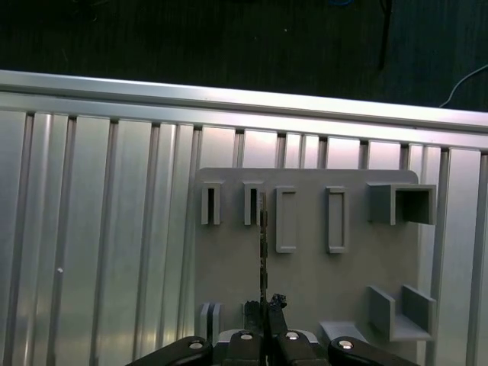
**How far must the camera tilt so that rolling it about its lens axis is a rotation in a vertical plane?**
88 degrees

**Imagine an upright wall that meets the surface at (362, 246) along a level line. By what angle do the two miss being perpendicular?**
1 degree

